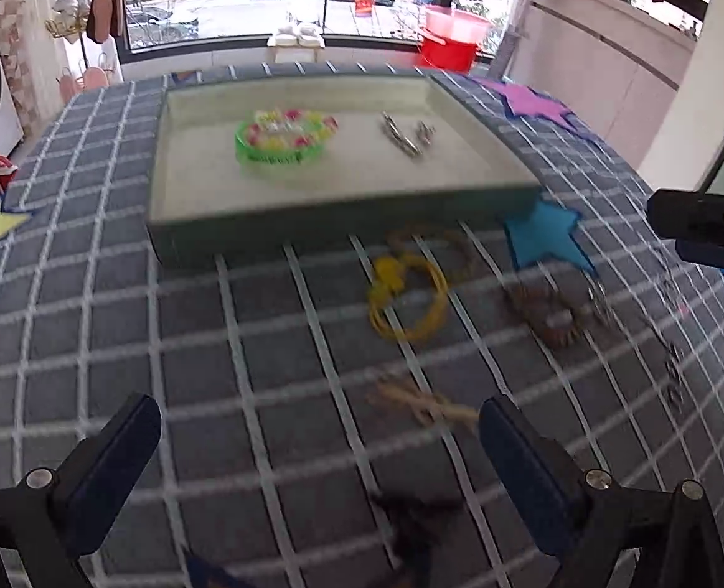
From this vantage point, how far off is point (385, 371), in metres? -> Close to 0.194 metres.
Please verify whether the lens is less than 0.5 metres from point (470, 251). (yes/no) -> Yes.
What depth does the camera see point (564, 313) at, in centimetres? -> The camera is 22.1 centimetres from point (564, 313).
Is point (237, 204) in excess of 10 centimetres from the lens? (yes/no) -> Yes.
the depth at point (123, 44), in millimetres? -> About 1392 millimetres.
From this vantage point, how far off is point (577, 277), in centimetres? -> 26.5 centimetres from the camera.
